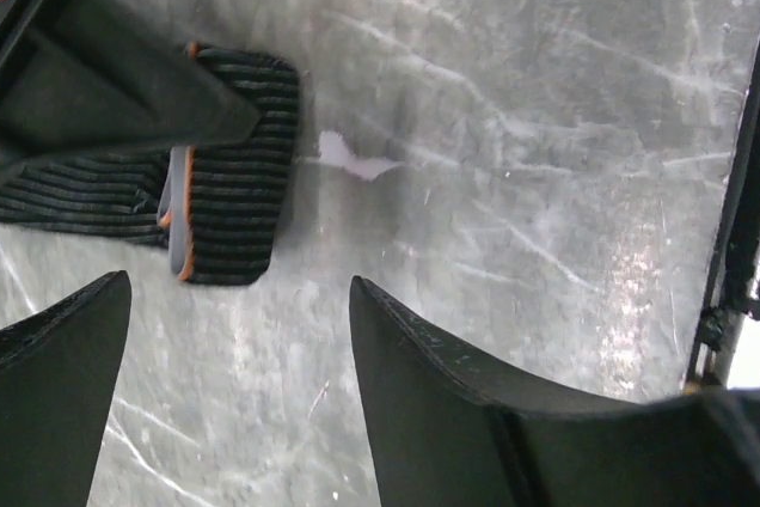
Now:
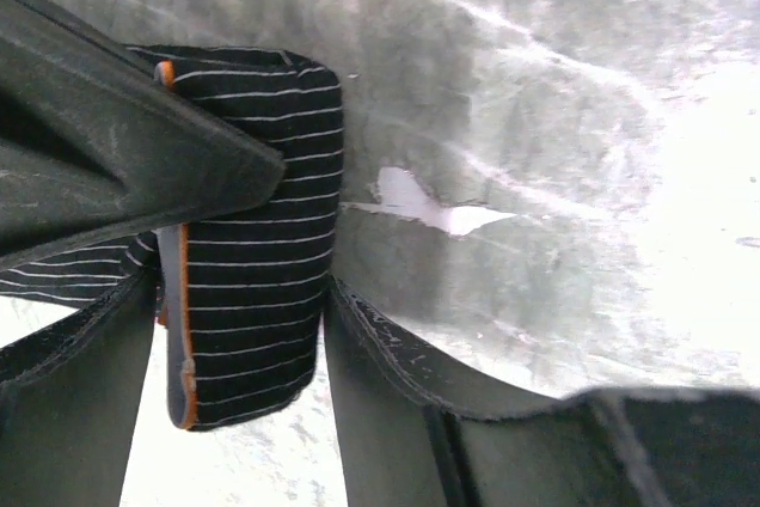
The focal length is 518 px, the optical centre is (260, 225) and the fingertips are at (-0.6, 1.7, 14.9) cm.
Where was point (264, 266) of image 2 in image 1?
[242, 178]
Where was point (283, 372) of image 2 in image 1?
[249, 254]
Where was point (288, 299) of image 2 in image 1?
[257, 203]
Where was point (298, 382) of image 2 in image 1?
[258, 265]
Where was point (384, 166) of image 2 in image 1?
[323, 131]
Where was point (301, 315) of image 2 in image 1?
[265, 215]
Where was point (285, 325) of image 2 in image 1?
[252, 220]
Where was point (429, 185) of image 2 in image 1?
[351, 144]
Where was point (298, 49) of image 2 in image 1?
[272, 53]
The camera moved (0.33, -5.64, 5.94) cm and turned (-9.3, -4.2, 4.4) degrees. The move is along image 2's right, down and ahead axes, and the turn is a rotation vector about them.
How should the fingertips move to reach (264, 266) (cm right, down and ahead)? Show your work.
In image 1: (242, 178)
Lens distortion: small
With the camera's turn undone = (242, 178) rotated by (9.3, 4.2, -4.4) degrees = (273, 91)
Parallax in y = 91 - 266 = -175 px
Pixels from centre = 91 - 225 = -134 px
Depth = (focal length * move down - pixels from centre * move ahead) / parallax = (518 * (-5.64) - (-134) * 5.94) / (-175) = (-2921.52 - (-795.96)) / (-175) = -2125.56 / (-175) = 12.1 cm
Right of the camera = (x - centre x) * depth / focal length = (264 - 260) * 12.1 / 518 = 0.1 cm
Down from the camera = (y - centre y) * depth / focal length = (266 - 225) * 12.1 / 518 = 1.0 cm
From the fingertips = (right, down, depth) - fingertips = (0.1, 1.0, 12.1) - (-0.6, 1.7, 14.9) = (0.7, -0.7, -2.8) cm
Is that point where the fingertips would close? no
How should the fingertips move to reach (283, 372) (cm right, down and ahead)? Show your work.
In image 1: (249, 254)
Lens distortion: small
With the camera's turn undone = (249, 254) rotated by (9.3, 4.2, -4.4) degrees = (286, 169)
Parallax in y = 169 - 372 = -203 px
Pixels from centre = 169 - 225 = -56 px
Depth = (focal length * move down - pixels from centre * move ahead) / parallax = (518 * (-5.64) - (-56) * 5.94) / (-203) = (-2921.52 - (-332.64)) / (-203) = -2588.88 / (-203) = 12.8 cm
Right of the camera = (x - centre x) * depth / focal length = (283 - 260) * 12.8 / 518 = 0.6 cm
Down from the camera = (y - centre y) * depth / focal length = (372 - 225) * 12.8 / 518 = 3.6 cm
From the fingertips = (right, down, depth) - fingertips = (0.6, 3.6, 12.8) - (-0.6, 1.7, 14.9) = (1.2, 1.9, -2.1) cm
Is that point where the fingertips would close? maybe
